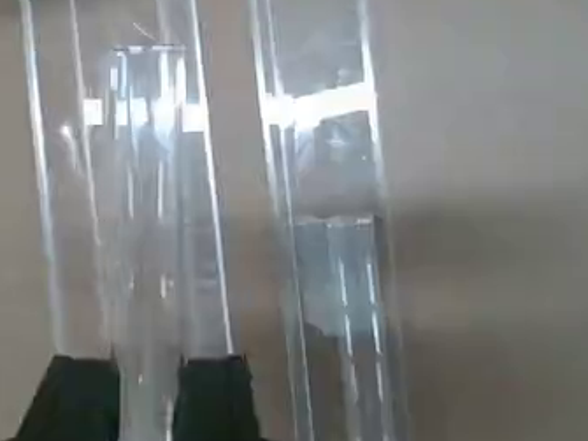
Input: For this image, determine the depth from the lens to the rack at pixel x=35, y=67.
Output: approx. 29.7 cm
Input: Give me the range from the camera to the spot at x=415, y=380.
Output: approx. 29.1 cm
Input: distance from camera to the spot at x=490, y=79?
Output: approx. 27.8 cm
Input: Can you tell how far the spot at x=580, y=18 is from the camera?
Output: approx. 27.2 cm
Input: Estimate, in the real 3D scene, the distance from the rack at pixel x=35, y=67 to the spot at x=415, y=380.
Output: approx. 21.5 cm
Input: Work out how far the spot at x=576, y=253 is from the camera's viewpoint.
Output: approx. 27.9 cm
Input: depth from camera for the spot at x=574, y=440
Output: approx. 28.5 cm
